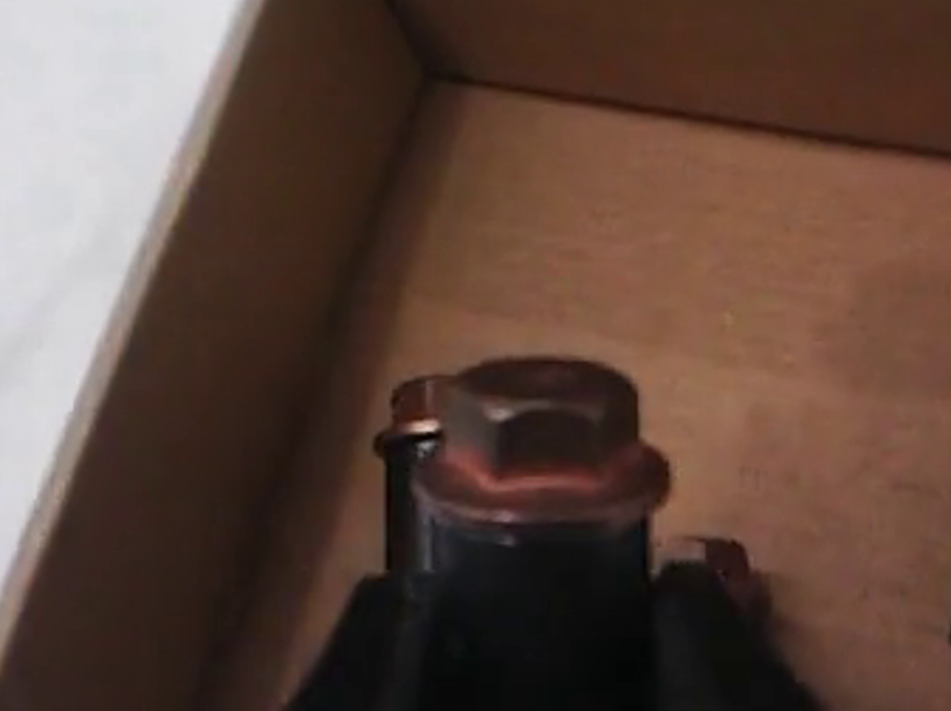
Between the cardboard box and the copper-coloured bolt seen at (540, 450), the one that lies farther from the camera is the cardboard box.
